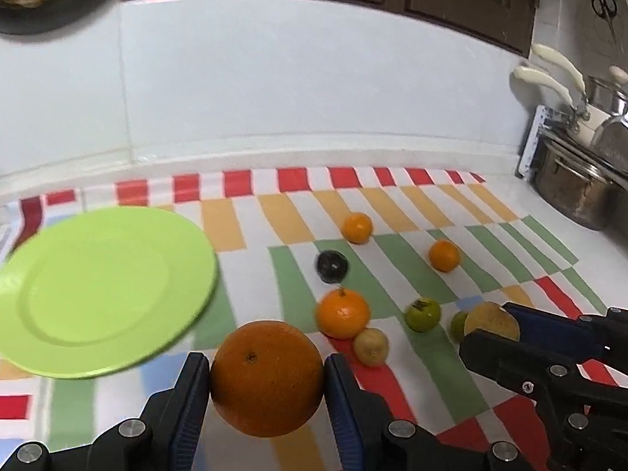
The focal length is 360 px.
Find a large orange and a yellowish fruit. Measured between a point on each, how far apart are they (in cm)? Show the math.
Large orange: pixel (265, 376), depth: about 10.5 cm
Yellowish fruit: pixel (486, 316), depth: about 14.7 cm
Difference across the image: about 10.8 cm
Depth difference = 14.7 - 10.5 = 4.2 cm
Total distance = sqrt(difference across the image^2 + depth difference^2) = sqrt(10.8^2 + 4.2^2) = 11.6 cm
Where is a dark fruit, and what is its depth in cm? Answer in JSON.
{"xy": [332, 266], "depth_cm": 30.2}
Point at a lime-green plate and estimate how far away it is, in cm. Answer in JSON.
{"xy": [104, 287], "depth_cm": 28.9}
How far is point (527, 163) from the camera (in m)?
0.548
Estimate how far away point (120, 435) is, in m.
0.072
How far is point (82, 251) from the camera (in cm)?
32.3
